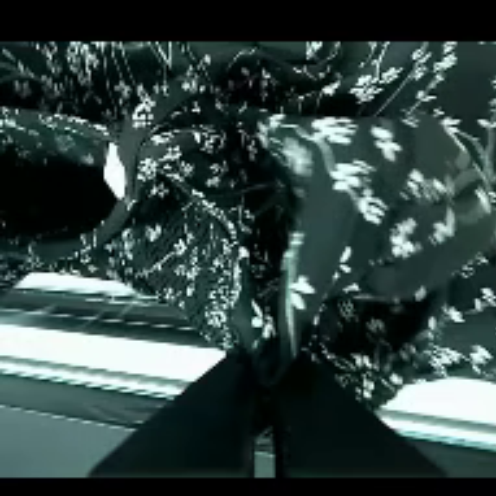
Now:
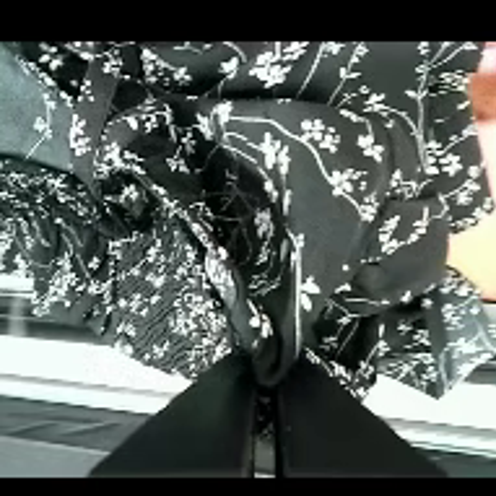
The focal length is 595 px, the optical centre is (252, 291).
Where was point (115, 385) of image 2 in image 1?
hidden
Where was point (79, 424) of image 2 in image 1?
hidden
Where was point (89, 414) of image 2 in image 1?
hidden
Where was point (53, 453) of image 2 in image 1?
hidden
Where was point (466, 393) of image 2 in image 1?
out of view
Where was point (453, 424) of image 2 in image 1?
out of view
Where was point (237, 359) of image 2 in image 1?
on the gripper
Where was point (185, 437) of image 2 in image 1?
on the gripper
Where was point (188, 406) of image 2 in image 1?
on the gripper
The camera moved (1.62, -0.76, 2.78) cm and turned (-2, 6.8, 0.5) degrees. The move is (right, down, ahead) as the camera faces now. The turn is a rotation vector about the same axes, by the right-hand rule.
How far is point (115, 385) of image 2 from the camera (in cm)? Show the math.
Match in image 1: hidden, so can't triangulate
Estimated depth ~ 34.9 cm
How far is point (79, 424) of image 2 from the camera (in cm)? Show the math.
Match in image 1: hidden, so can't triangulate
Estimated depth ~ 34.9 cm
